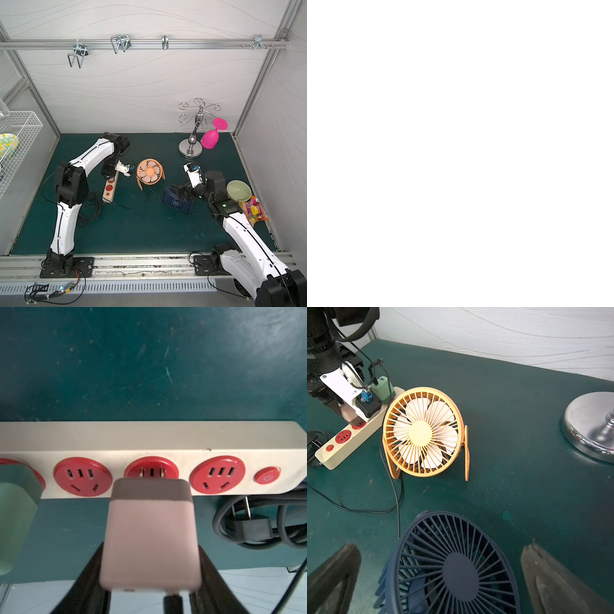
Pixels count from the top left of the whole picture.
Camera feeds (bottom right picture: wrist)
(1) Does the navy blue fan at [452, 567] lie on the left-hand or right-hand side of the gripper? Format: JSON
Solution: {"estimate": "right"}
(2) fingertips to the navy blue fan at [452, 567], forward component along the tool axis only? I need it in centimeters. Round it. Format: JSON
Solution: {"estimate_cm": 4}
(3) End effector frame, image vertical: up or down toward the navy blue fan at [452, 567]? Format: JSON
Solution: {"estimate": "down"}
